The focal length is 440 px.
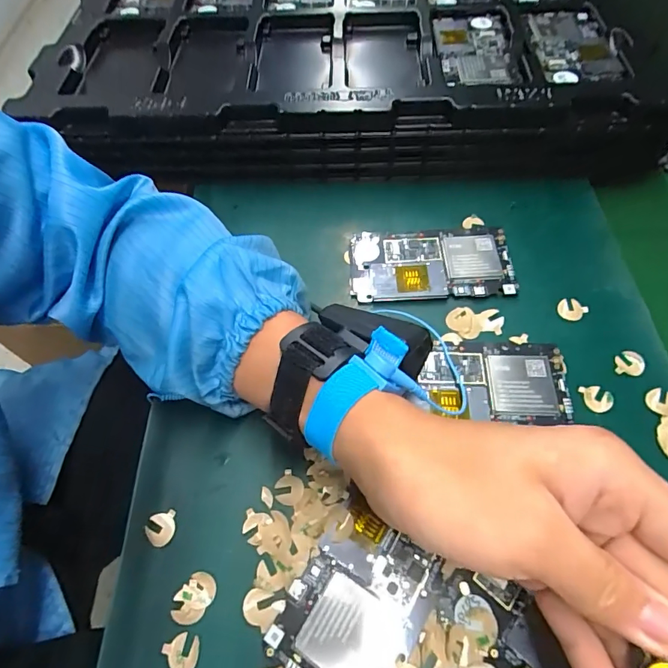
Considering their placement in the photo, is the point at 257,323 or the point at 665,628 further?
the point at 257,323

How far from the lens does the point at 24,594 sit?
36.6 cm

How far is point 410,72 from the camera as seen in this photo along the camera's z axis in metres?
0.401

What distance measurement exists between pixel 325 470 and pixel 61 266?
0.213 metres

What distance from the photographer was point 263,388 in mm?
260

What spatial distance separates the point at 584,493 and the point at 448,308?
0.188 meters

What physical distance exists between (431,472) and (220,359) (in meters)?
0.135

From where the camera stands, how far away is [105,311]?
29.7 cm

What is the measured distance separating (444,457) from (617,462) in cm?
6.2

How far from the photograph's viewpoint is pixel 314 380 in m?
0.224

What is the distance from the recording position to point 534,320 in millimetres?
330

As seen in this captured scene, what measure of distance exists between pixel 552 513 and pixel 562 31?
0.453m

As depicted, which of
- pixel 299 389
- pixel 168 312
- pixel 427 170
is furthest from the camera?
pixel 427 170

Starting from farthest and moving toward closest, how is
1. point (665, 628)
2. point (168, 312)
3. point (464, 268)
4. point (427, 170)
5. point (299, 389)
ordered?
point (427, 170) > point (464, 268) > point (168, 312) > point (299, 389) > point (665, 628)

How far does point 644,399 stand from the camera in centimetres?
29.9

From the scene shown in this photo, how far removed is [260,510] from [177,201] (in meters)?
0.208

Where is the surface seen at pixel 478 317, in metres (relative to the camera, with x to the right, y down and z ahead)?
(0.107, -0.013, 0.330)

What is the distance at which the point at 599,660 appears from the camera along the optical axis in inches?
7.06

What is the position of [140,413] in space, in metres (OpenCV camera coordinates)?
(-0.192, 0.078, 0.442)

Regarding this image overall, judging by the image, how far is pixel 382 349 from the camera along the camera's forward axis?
0.769ft

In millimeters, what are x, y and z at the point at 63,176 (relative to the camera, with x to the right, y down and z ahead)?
(-164, -96, 264)

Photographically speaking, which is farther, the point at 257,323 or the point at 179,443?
the point at 179,443

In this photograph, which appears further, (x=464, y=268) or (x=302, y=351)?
(x=464, y=268)
